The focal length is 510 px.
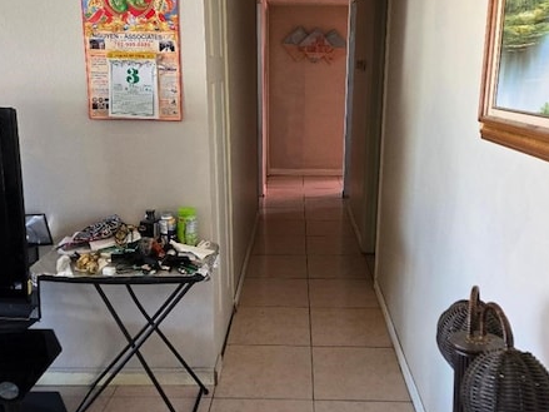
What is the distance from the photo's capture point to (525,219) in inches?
45.8

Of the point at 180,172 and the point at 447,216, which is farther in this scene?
the point at 180,172

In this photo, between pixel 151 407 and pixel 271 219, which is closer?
pixel 151 407

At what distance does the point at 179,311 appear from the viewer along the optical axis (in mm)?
2308

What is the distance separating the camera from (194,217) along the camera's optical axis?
84.0 inches

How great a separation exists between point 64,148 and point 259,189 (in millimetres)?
3160

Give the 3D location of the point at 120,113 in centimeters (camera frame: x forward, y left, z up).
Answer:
(209, 62, 38)

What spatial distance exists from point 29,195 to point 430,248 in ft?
5.49

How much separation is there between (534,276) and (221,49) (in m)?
1.91

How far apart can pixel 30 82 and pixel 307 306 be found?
1.95 meters

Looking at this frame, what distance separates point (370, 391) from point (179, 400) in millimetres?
850

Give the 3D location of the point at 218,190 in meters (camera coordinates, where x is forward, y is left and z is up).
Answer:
(2.41, 0.26, 0.07)

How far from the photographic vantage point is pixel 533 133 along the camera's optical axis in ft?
3.55

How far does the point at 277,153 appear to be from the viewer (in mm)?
6791

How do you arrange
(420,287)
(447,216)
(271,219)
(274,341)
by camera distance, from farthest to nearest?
(271,219)
(274,341)
(420,287)
(447,216)

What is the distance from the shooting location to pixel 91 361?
237cm

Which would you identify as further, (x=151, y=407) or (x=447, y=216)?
(x=151, y=407)

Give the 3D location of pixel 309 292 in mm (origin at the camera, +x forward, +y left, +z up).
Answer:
(3362, -229, -561)

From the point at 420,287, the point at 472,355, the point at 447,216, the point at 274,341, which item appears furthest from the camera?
the point at 274,341

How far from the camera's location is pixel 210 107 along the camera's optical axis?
2.18 m

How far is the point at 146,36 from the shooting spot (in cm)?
201

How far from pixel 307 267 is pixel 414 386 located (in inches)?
63.9

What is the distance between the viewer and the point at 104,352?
236 cm
